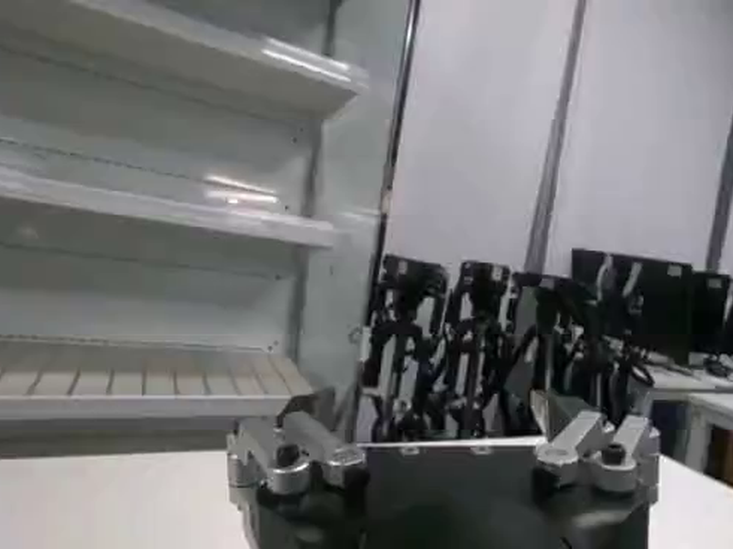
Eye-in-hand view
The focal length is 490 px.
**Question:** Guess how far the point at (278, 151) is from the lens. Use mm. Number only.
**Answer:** 1385

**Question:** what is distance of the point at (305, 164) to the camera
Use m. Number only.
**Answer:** 1.407

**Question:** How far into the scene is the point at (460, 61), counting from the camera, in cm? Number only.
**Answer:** 179.4

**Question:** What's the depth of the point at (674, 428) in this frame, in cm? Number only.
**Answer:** 192.3

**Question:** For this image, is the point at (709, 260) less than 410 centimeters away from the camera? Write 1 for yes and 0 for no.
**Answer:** 1

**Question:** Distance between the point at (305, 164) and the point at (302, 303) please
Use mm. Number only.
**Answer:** 390

